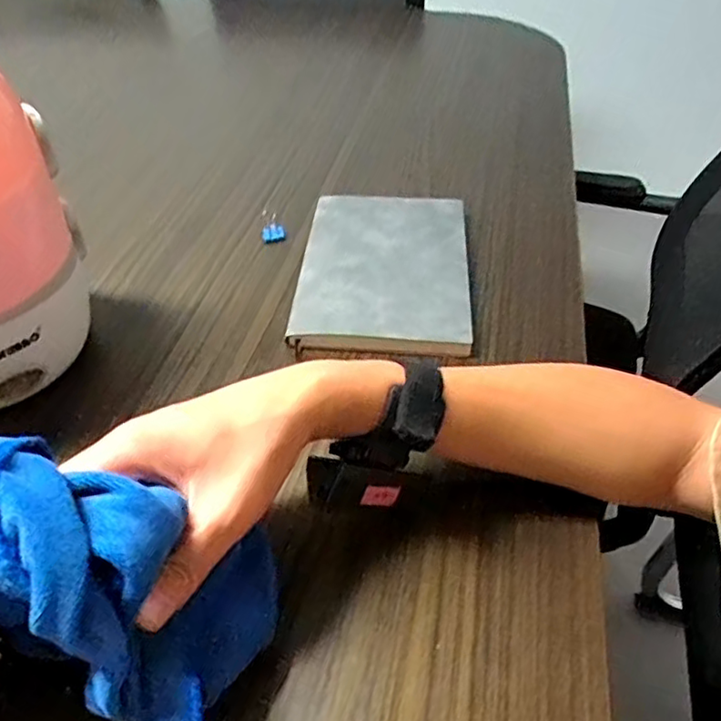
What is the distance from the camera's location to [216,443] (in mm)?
304

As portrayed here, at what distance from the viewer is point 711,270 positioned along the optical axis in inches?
41.51

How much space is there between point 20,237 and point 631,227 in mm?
934

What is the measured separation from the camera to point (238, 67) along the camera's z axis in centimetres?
135.9

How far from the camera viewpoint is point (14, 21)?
142.0 cm

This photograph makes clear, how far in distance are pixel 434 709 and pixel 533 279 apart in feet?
1.175

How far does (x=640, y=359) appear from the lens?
44.90 inches

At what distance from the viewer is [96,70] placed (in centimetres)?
148.0

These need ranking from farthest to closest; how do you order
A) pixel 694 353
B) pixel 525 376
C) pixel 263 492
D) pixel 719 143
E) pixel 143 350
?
pixel 694 353, pixel 719 143, pixel 143 350, pixel 525 376, pixel 263 492

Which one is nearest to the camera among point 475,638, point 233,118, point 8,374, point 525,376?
point 475,638

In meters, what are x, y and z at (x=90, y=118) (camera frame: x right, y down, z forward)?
(-0.664, -0.595, 1.569)

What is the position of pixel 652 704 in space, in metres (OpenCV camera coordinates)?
(0.535, 0.630, 1.169)

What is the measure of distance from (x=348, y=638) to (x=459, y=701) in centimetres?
6.5

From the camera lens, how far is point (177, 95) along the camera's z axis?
57.65 inches

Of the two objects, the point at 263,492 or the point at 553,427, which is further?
the point at 553,427

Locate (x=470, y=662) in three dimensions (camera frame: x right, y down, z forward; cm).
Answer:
(5.8, 15.9, 33.5)

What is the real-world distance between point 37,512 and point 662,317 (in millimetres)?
1138

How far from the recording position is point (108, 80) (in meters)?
1.493

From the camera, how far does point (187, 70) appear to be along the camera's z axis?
141.9 centimetres

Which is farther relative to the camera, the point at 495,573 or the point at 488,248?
the point at 488,248

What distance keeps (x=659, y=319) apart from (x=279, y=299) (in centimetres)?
86.1

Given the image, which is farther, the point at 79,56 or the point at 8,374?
the point at 79,56

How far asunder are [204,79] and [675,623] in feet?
4.753
